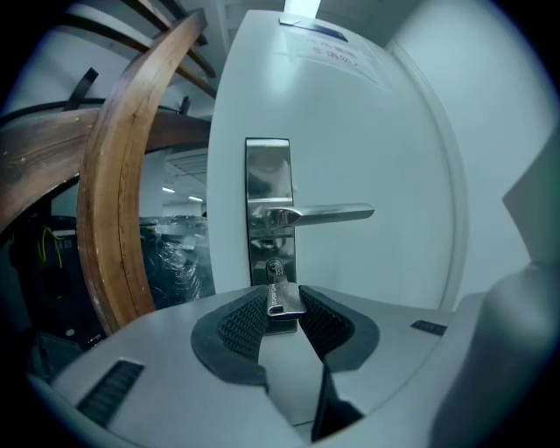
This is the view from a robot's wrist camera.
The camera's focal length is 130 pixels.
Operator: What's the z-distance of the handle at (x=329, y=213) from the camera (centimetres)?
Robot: Close to 13.5 cm.
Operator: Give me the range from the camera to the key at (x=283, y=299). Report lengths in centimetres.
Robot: It's roughly 9.6 cm from the lens.
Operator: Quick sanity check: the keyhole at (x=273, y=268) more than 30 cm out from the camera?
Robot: no
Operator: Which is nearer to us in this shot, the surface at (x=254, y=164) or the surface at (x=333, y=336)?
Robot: It's the surface at (x=333, y=336).
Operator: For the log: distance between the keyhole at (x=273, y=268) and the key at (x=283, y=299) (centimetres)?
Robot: approx 8.8 cm
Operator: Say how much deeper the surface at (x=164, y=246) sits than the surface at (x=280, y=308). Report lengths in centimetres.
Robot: by 49.4 cm
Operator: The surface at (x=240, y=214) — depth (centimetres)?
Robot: Somewhere near 18.0 cm.
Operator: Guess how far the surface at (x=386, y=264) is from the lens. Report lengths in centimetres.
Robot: That's 23.2 cm.
